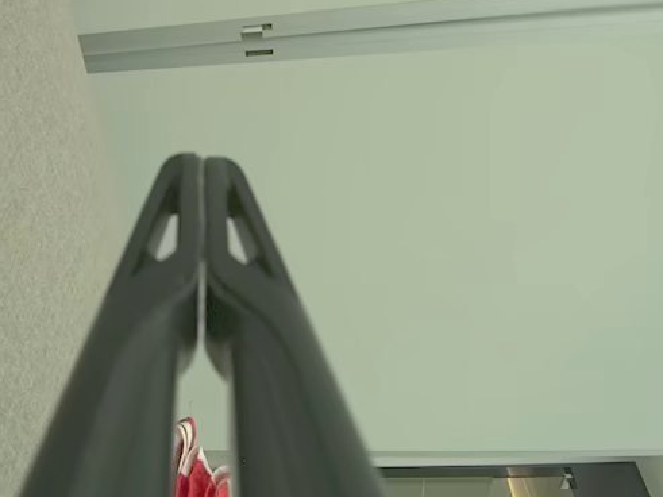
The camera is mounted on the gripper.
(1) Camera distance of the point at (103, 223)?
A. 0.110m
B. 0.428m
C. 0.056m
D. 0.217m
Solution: B
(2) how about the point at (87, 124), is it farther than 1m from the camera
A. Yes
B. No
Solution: B
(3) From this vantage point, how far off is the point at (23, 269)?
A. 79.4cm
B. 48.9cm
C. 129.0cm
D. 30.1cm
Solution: D
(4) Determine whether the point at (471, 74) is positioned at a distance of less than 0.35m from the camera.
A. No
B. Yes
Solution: A
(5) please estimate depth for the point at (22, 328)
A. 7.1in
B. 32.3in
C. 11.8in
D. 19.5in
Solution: C
